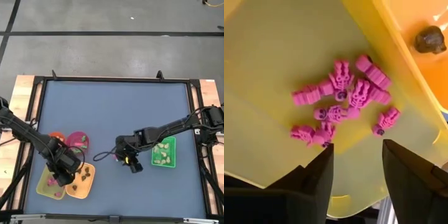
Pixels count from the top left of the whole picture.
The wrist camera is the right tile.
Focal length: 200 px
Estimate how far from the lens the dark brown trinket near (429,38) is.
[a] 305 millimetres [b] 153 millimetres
[b]

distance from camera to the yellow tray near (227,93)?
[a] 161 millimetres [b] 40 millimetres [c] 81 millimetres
[a]

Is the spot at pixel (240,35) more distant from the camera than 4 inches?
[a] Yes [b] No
[a]

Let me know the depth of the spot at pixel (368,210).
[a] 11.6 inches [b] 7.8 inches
[a]

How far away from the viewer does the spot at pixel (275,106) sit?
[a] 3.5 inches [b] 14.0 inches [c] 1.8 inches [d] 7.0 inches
[d]

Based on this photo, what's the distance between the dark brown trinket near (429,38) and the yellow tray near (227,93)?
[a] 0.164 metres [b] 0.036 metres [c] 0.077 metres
[a]

